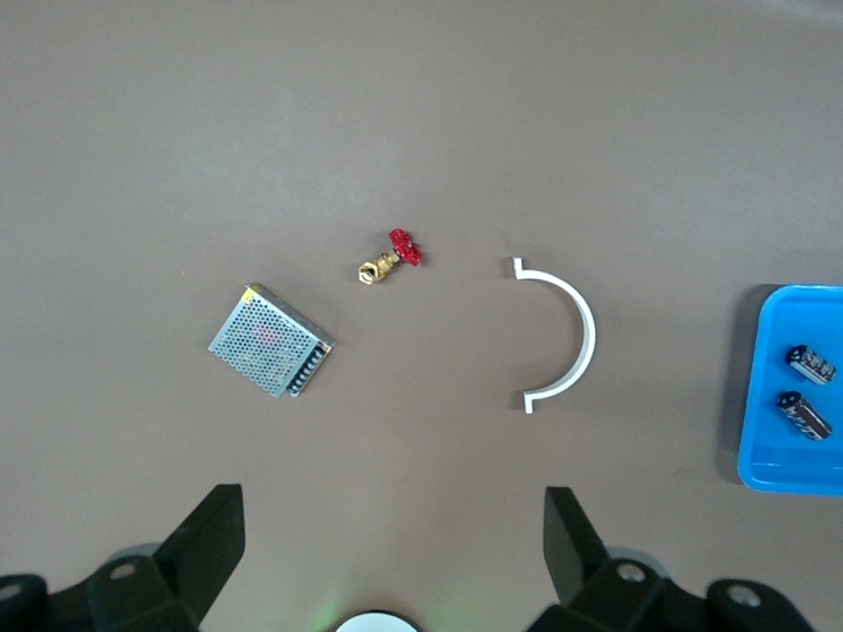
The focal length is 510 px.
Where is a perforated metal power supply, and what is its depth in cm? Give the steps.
Pixel: (268, 341)
Edge pixels: (230, 314), (313, 373)
Size in pixels = sqrt((313 - 230)^2 + (373 - 314)^2) = 102 px
Real size ≈ 12.7 cm
Depth = focal length * real size / size in pixels = 510 * 12.7 / 102 = 63.5 cm
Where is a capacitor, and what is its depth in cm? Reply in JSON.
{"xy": [797, 408], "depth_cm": 62.2}
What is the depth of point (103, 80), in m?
0.632
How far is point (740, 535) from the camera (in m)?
0.687
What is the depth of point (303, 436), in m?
0.700
